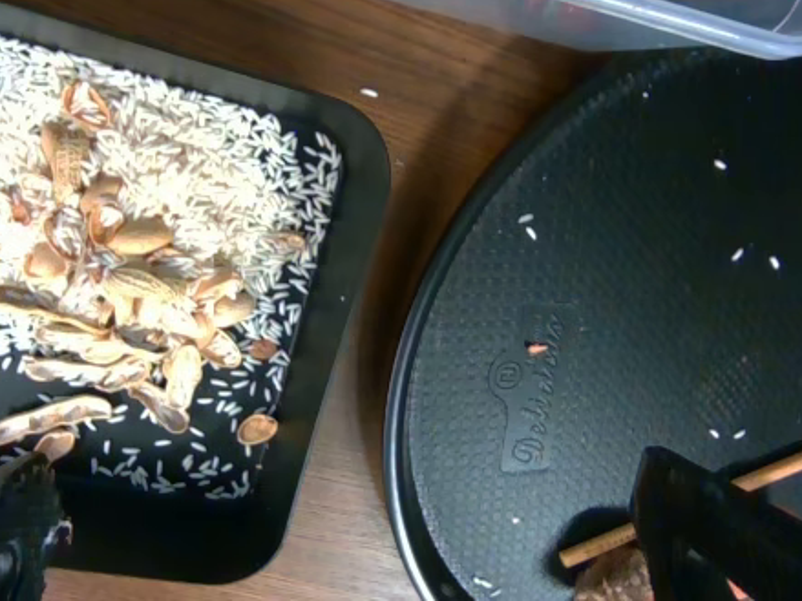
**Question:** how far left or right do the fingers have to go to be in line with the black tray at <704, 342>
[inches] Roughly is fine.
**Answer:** right 7in

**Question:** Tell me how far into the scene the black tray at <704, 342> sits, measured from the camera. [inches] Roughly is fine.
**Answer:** about 11in

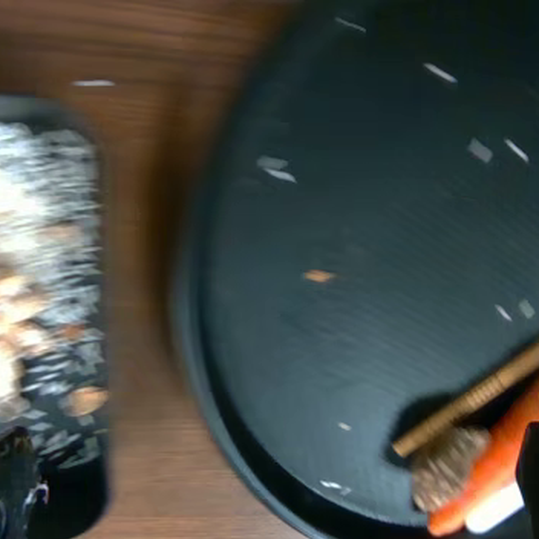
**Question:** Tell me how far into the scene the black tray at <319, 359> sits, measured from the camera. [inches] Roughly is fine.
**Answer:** about 10in

